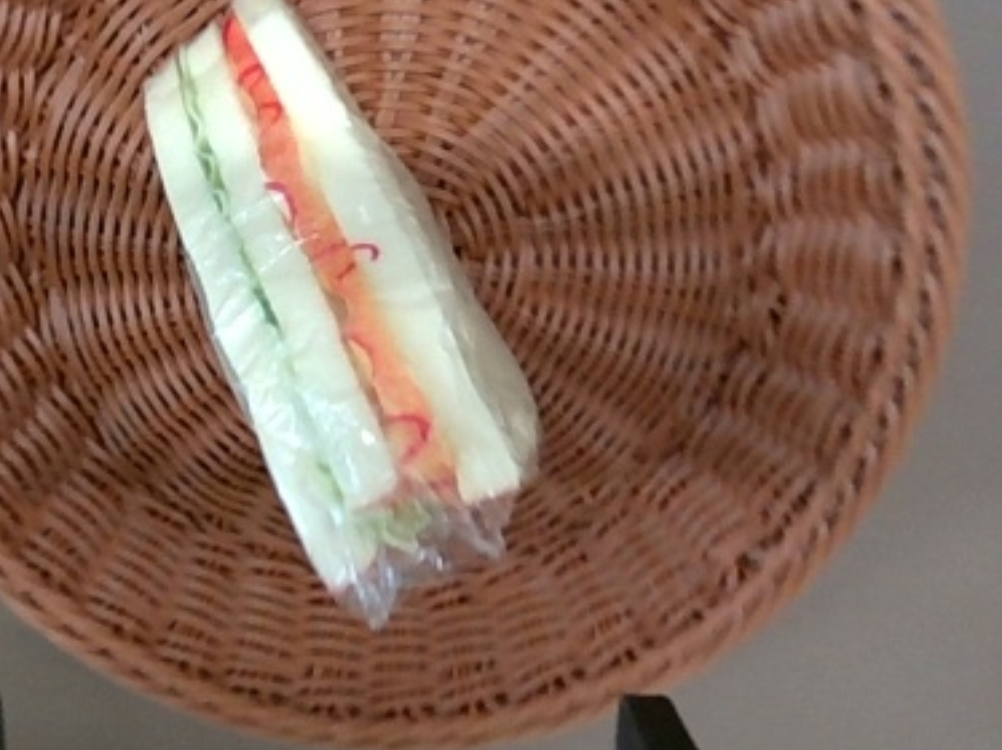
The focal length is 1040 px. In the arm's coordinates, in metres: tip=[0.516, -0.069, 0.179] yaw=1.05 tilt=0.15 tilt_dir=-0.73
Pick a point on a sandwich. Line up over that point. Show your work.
Sandwich: pixel (338, 333)
Going straight down, the gripper lands at: (341, 559)
Error right in the picture ≈ -0.002 m
Error up in the picture ≈ 0.040 m
Picture right, in the arm's axes = (cos(yaw), sin(yaw)) = (cos(1.05), sin(1.05)) = (0.498, 0.867)
Picture up, in the arm's axes = (-sin(yaw), cos(yaw)) = (-0.867, 0.498)
Move = error right × picture right + error up × picture up = -0.002 × (0.498, 0.867) + 0.040 × (-0.867, 0.498) = (-0.036, 0.018) m
New position = tip + move = (0.516, -0.069) + (-0.036, 0.018) = (0.480, -0.051) m
Distance to move = √((-0.036)² + 0.018²) = 0.040 m
Lined up to begin with (within 0.02 m)? 0.040 ≥ 0.02, so no
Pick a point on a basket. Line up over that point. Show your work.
Basket: pixel (708, 204)
Going straight down, the gripper lands at: (341, 559)
Error right in the picture ≈ 0.099 m
Error up in the picture ≈ 0.054 m
Picture right, in the arm's axes = (cos(yaw), sin(yaw)) = (cos(1.05), sin(1.05)) = (0.498, 0.867)
Picture up, in the arm's axes = (-sin(yaw), cos(yaw)) = (-0.867, 0.498)
Move = error right × picture right + error up × picture up = 0.099 × (0.498, 0.867) + 0.054 × (-0.867, 0.498) = (0.002, 0.113) m
New position = tip + move = (0.516, -0.069) + (0.002, 0.113) = (0.518, 0.044) m
Distance to move = √(0.002² + 0.113²) = 0.113 m
Lined up to begin with (within 0.02 m)? 0.113 ≥ 0.02, so no
